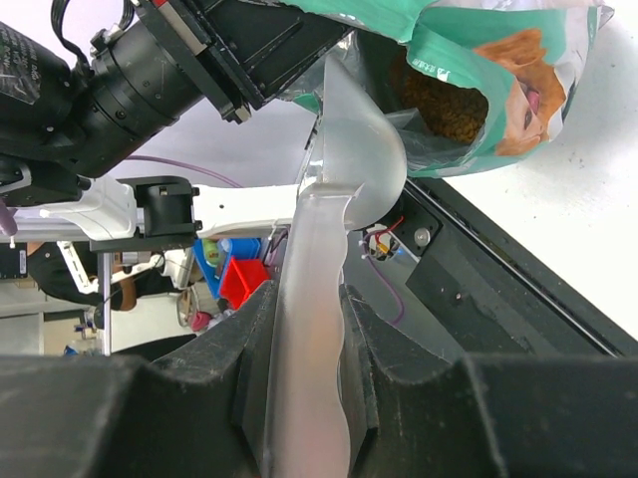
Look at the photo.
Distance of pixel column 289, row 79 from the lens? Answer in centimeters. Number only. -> 26.1
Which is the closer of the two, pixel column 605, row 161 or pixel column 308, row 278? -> pixel column 308, row 278
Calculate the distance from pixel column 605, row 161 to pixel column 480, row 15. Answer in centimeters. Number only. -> 27.9
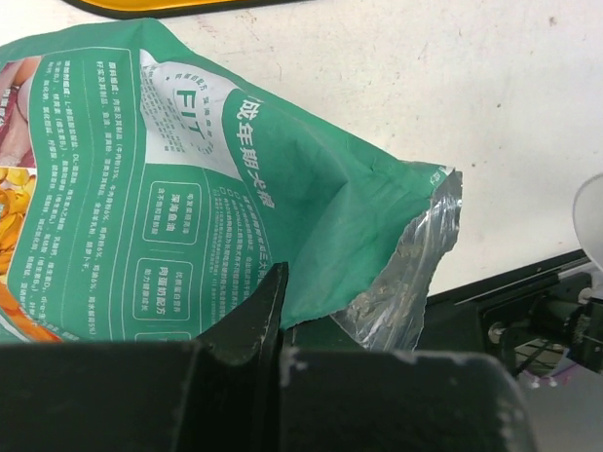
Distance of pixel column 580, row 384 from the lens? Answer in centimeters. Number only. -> 58.9
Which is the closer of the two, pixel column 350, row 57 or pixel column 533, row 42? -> pixel column 350, row 57
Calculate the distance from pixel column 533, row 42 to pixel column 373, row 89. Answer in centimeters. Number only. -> 23.9
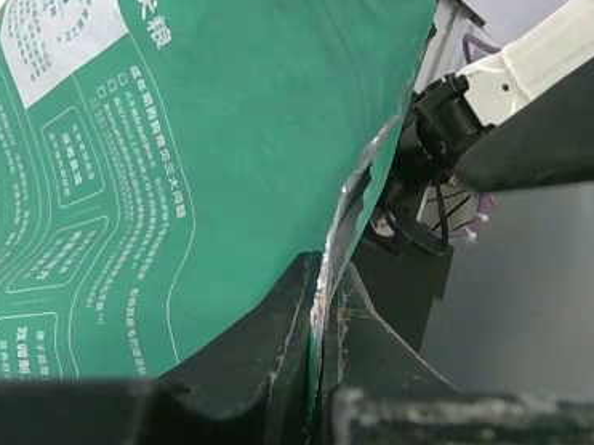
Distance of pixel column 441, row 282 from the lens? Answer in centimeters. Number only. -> 61.5
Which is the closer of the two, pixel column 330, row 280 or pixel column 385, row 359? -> pixel column 385, row 359
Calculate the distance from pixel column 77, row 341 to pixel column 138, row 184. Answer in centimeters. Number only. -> 4.8
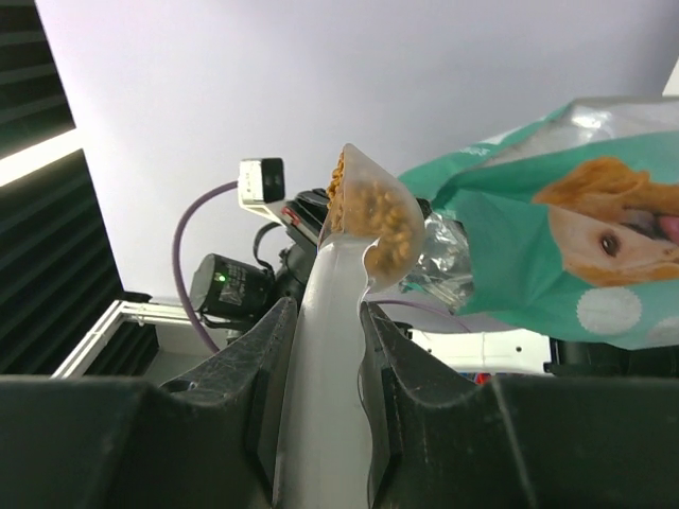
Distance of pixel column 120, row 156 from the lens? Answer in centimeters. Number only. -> 75.8
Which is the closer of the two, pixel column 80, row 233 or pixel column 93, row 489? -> pixel column 93, row 489
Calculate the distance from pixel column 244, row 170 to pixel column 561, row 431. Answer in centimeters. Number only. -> 39.3
